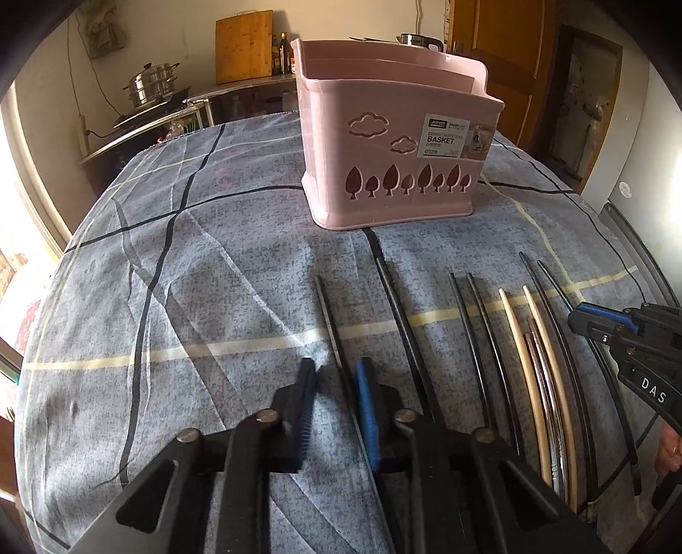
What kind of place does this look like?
It looks like a home kitchen or dining area with a cloth-covered table.
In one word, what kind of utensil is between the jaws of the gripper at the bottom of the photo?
Chopstick
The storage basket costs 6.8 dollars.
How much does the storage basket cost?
6.8 dollars
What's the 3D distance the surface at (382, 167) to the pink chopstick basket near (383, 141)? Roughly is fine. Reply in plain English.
Going straight from the surface at (382, 167) to the pink chopstick basket near (383, 141) covers 2 cm.
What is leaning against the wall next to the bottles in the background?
A wooden cutting board
